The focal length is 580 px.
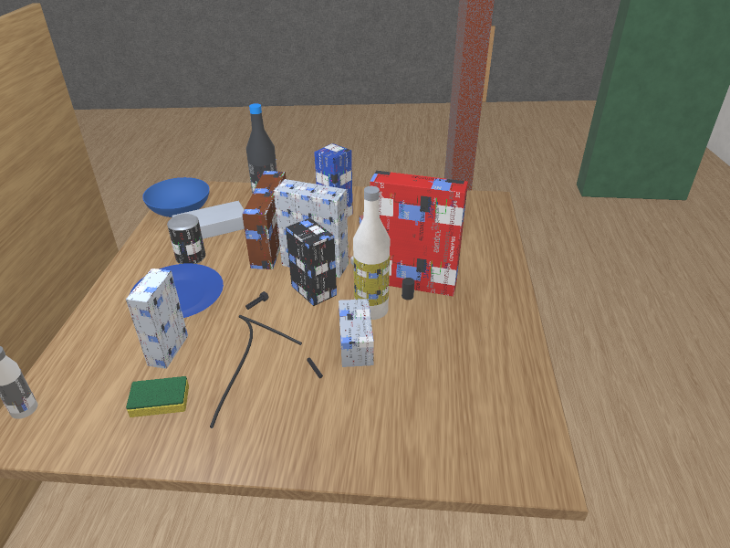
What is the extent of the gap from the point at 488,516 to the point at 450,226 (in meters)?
0.823

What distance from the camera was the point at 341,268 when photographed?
138.7 centimetres

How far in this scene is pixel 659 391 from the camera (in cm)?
188.1

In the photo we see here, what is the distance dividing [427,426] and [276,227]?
25.32 inches

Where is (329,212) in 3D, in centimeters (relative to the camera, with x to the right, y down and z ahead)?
(-7.8, -13.8, 128.4)

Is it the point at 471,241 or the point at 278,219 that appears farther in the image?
the point at 471,241

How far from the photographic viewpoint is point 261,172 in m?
1.546

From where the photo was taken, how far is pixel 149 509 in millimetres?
1556

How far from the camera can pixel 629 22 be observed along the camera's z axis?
2413mm

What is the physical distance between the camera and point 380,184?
1.205 metres

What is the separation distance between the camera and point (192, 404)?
1077mm

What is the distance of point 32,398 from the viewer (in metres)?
1.057

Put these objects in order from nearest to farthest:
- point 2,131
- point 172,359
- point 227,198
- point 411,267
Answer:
point 172,359 → point 411,267 → point 2,131 → point 227,198

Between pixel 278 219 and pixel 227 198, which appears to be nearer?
pixel 278 219

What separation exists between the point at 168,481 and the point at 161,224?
0.833 metres

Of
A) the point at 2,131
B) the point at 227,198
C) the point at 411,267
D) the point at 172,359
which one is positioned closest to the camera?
the point at 172,359

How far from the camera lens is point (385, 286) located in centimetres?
122.7

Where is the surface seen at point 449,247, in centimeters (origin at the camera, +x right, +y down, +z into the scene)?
(18.4, -5.9, 125.1)

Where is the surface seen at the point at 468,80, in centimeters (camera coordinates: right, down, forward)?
(40.7, -75.9, 226.3)

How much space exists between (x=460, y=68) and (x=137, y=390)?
5.847 ft

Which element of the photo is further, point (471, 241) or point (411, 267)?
point (471, 241)

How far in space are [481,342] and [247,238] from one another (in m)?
0.592

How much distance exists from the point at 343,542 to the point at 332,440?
24.24 inches
